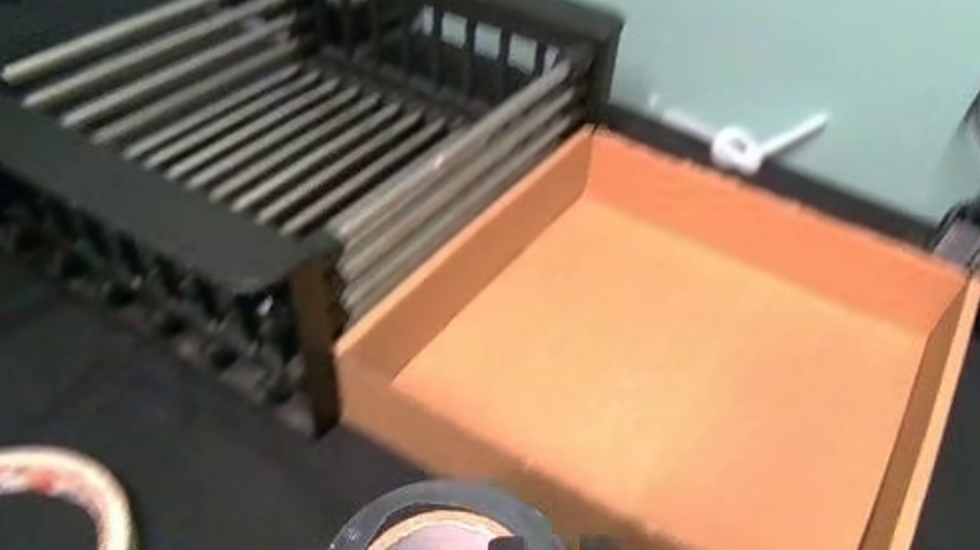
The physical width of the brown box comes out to 8.0 inches.
